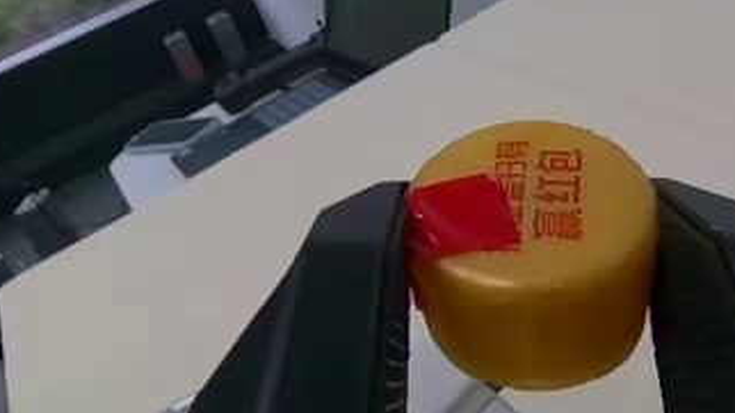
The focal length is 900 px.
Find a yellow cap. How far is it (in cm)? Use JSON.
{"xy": [537, 256], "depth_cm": 8.7}
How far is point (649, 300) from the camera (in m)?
0.09
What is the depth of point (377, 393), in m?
0.06
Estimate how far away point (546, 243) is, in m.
0.09
